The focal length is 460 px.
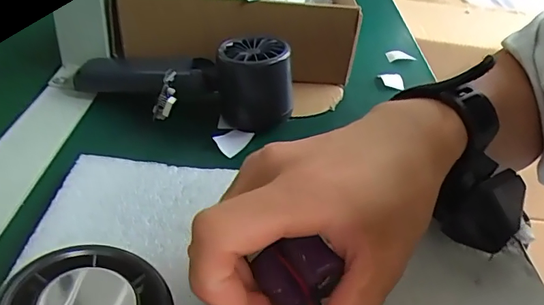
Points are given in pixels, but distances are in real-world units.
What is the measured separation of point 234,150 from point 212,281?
0.177 m

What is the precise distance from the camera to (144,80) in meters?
0.348

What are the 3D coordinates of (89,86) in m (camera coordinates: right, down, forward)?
(-0.140, -0.051, 0.351)

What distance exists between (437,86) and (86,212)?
203mm

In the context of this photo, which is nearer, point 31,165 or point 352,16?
point 31,165

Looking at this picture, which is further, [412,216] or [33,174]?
[33,174]

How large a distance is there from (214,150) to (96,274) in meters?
0.171

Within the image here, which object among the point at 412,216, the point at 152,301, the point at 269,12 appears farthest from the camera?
the point at 269,12

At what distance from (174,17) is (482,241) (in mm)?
282

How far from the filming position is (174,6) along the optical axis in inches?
14.25

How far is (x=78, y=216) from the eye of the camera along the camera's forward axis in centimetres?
24.2

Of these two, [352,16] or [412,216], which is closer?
[412,216]

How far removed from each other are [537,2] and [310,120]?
0.939 meters

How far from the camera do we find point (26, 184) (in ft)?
1.083

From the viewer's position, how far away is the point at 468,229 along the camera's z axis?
23.2 cm

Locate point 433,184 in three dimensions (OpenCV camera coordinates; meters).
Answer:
(0.072, 0.014, 0.202)

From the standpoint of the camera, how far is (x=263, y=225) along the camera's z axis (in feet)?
0.494

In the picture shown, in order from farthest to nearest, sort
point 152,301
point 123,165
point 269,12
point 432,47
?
point 432,47 > point 269,12 > point 123,165 > point 152,301

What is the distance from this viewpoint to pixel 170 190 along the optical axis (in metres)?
0.269

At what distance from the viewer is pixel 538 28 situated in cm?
33.0

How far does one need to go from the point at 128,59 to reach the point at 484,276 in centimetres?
30.0

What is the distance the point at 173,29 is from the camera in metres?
0.388

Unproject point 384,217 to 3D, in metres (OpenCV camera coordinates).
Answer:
(0.042, 0.025, 0.171)
